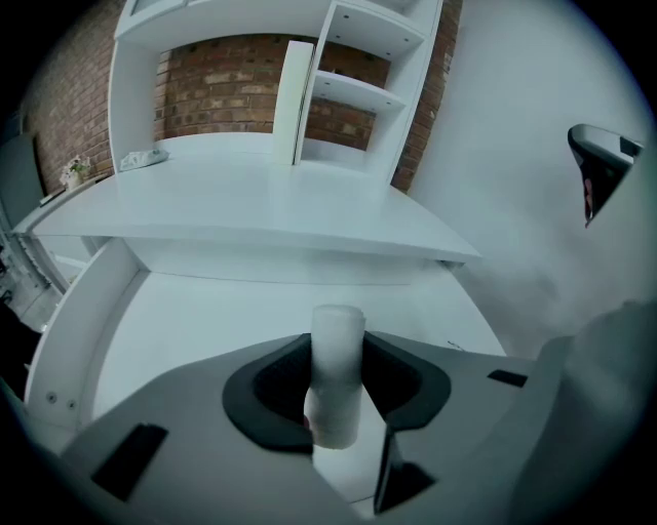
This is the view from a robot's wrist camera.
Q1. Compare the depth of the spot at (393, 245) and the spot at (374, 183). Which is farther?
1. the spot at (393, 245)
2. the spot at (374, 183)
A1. 2

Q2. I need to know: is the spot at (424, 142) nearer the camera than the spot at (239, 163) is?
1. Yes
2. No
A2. 2

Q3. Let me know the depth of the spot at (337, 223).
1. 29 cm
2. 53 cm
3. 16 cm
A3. 3

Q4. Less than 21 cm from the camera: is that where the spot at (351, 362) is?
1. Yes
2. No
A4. 1

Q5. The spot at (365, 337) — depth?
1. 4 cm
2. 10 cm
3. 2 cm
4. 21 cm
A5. 2

